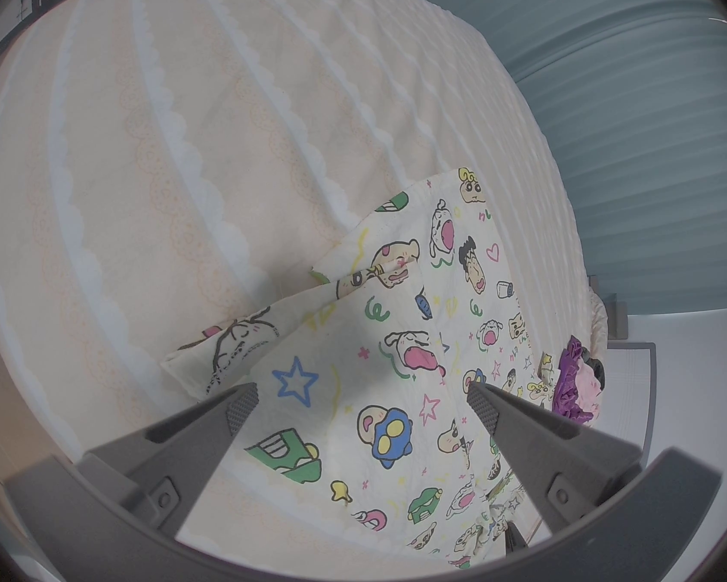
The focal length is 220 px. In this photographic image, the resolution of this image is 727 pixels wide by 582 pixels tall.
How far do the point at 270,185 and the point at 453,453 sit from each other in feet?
0.94

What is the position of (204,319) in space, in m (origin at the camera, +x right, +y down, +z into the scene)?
(-0.084, 0.016, 0.103)

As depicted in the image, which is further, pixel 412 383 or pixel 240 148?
pixel 412 383

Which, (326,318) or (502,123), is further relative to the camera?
(502,123)

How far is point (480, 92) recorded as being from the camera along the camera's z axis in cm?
33.2

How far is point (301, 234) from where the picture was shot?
0.14m

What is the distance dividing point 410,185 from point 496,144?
29.6cm

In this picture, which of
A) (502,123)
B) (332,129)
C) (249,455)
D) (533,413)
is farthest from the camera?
(502,123)

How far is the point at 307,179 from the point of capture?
0.14 m

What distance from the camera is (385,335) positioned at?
0.496ft

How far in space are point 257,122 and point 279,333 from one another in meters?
0.14

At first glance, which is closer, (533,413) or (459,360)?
(533,413)

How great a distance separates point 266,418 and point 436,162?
0.27 metres

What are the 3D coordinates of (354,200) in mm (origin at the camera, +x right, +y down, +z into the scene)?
(-6, -66, 157)

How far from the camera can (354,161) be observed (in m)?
0.16

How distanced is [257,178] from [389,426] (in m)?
0.19

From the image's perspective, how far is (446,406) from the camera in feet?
0.61

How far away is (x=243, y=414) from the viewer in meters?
0.08

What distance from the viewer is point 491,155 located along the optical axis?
0.986 feet

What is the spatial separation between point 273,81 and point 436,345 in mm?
253

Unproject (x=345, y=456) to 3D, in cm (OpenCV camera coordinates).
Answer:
(-1.2, 11.1, 13.0)

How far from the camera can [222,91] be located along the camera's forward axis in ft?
0.34

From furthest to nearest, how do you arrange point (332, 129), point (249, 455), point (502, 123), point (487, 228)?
point (502, 123), point (487, 228), point (332, 129), point (249, 455)
